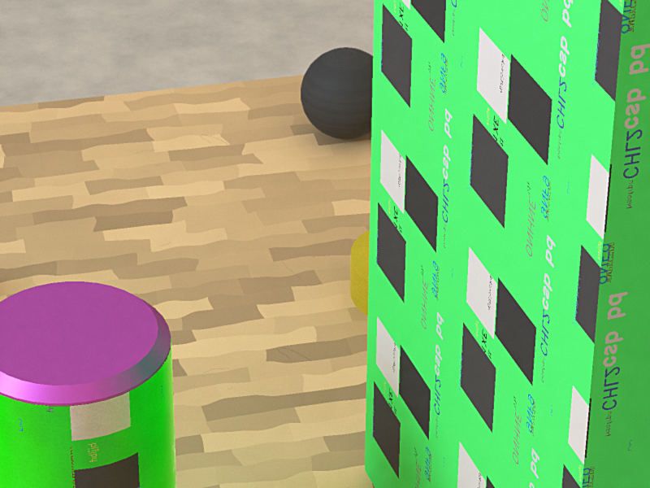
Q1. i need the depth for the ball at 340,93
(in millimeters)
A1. 1055 millimeters

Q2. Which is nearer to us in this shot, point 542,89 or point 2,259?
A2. point 542,89

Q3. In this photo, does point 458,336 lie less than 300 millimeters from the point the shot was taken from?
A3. no

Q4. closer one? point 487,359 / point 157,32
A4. point 487,359

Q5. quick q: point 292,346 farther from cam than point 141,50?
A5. no

